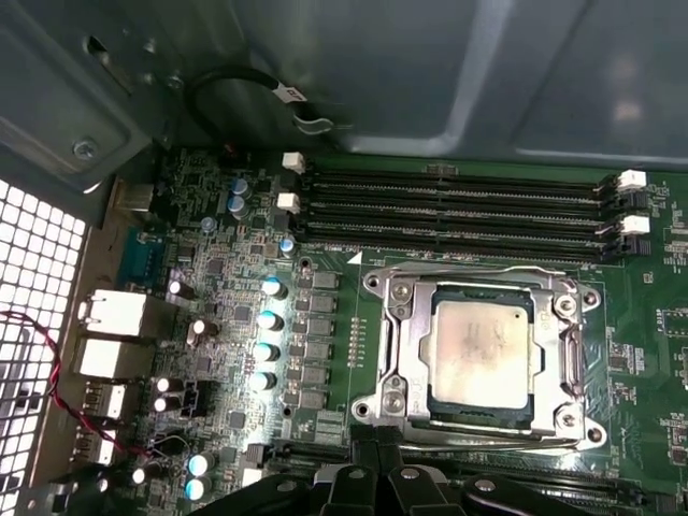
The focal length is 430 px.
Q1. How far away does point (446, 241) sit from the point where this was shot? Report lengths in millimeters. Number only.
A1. 193

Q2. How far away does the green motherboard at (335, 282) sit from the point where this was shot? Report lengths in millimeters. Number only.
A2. 191

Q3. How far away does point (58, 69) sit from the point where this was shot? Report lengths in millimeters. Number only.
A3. 121

